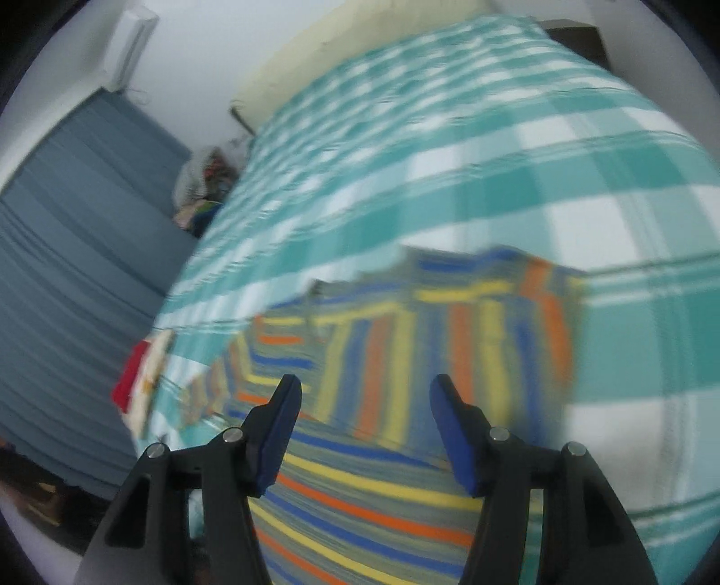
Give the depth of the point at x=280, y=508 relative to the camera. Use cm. around 21.7 cm
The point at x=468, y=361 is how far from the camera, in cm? around 19.4 cm
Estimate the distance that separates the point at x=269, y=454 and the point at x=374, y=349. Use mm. around 184 mm
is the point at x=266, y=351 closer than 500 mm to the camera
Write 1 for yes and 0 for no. 1
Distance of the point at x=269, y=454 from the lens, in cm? around 7.3 cm
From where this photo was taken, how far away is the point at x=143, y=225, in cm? around 141.7 cm
